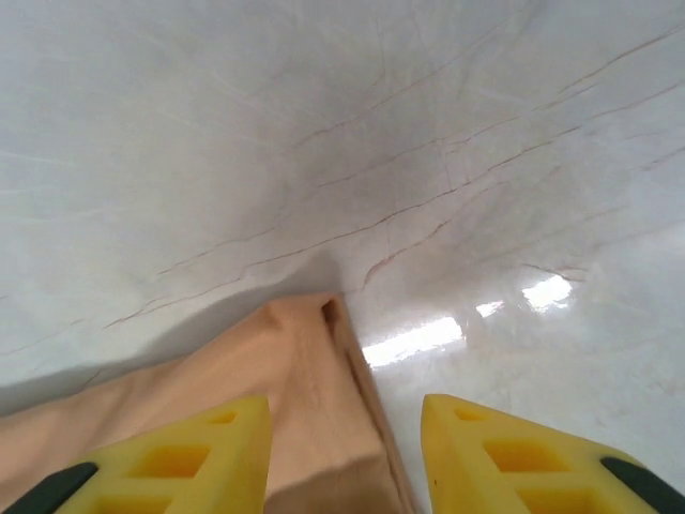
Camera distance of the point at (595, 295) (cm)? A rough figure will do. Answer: approx. 11 centimetres
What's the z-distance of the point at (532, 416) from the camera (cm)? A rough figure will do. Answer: approx. 13 centimetres
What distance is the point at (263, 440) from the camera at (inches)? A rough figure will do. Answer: approx. 3 inches
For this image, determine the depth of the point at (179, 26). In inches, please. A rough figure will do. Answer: approx. 4 inches
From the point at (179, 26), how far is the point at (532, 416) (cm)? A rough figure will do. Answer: approx. 14 centimetres
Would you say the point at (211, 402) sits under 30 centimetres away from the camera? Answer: yes
